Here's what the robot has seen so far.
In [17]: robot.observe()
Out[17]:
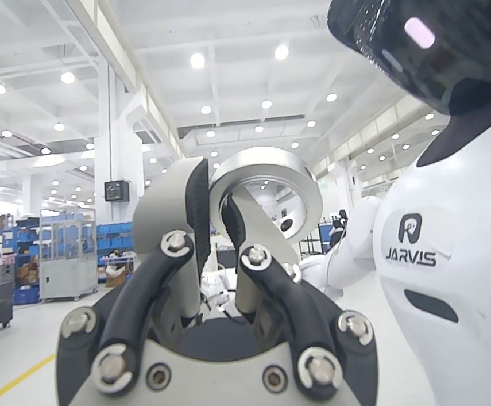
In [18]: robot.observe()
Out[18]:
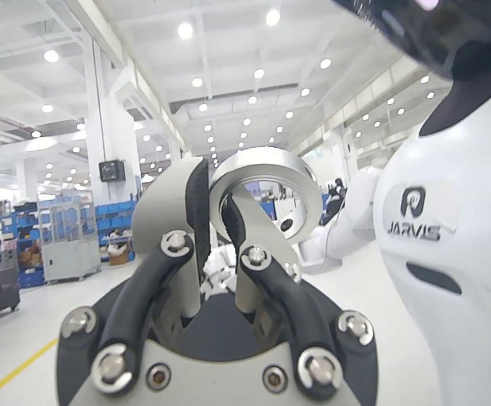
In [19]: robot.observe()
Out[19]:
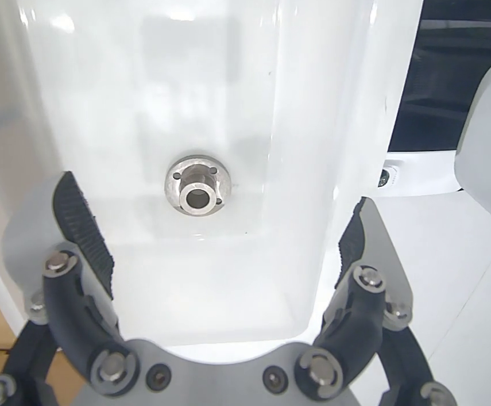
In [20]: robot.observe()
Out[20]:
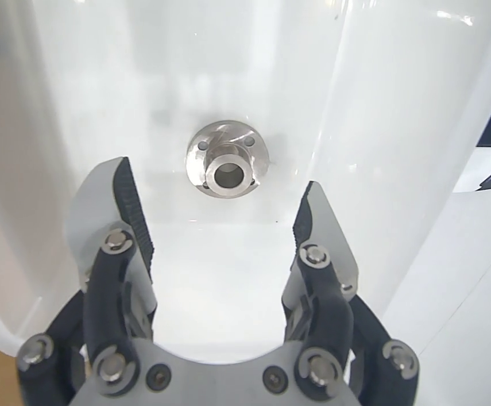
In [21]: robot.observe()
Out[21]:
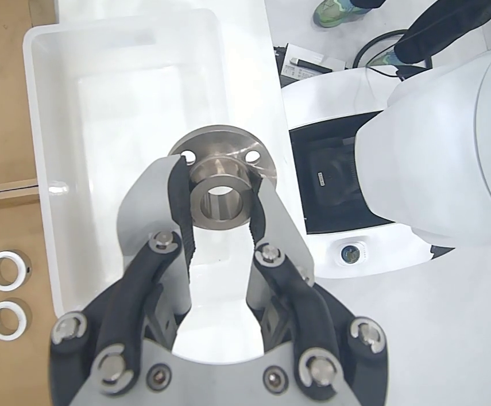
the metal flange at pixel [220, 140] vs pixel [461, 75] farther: pixel [461, 75]
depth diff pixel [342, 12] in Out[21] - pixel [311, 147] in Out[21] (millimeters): 205
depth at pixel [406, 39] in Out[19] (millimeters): 197
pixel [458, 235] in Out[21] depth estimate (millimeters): 326
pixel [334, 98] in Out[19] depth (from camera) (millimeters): 214
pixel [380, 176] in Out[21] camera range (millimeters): 394
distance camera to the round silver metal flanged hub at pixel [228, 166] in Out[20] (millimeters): 177
